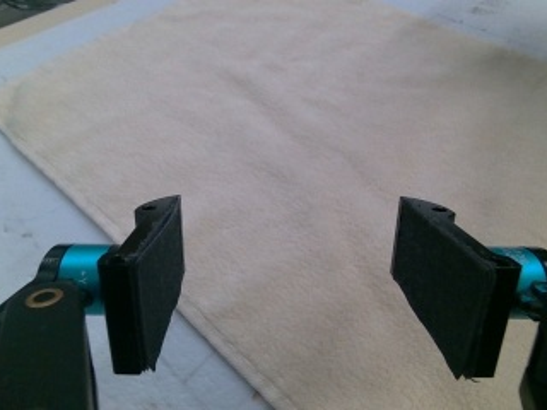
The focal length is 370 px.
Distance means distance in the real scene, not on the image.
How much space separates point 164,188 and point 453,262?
18.1 centimetres

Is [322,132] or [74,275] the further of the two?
[322,132]

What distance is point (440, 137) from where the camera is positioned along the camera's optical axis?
0.874ft

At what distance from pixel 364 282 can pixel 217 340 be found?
0.080 metres

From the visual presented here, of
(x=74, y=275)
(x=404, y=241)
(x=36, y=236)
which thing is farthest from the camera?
(x=36, y=236)

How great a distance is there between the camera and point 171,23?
0.355m

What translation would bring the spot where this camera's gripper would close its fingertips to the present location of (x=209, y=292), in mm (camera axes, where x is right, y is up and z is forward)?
(-36, -37, 72)

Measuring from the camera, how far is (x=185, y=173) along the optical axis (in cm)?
23.5

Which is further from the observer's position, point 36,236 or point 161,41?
point 161,41

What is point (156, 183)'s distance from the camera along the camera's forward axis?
229 mm

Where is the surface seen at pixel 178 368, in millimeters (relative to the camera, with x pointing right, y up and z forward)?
(-43, -73, 164)

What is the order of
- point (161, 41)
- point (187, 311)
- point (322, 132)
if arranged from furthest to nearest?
point (161, 41)
point (322, 132)
point (187, 311)

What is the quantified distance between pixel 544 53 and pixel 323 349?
34.6 cm

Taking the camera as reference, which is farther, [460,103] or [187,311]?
[460,103]

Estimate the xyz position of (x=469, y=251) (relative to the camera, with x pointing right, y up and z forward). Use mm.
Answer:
(39, -10, 77)

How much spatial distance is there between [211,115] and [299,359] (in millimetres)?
180

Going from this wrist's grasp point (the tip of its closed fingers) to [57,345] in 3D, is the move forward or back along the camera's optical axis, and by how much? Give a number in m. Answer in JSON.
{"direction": "back", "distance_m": 0.060}

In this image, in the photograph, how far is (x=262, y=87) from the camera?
294 mm

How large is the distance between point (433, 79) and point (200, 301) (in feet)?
0.848

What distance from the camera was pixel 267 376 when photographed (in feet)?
0.537

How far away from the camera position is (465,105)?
0.291 m

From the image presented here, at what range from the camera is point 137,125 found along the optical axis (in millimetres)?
261

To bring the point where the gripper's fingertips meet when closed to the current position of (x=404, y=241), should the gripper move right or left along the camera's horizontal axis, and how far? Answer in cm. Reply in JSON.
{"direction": "right", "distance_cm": 3.2}

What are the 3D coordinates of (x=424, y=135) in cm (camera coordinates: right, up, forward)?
(10.6, 4.9, 26.6)

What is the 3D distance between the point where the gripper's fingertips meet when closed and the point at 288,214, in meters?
0.104

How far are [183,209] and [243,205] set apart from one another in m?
0.035

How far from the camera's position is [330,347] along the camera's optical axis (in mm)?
173
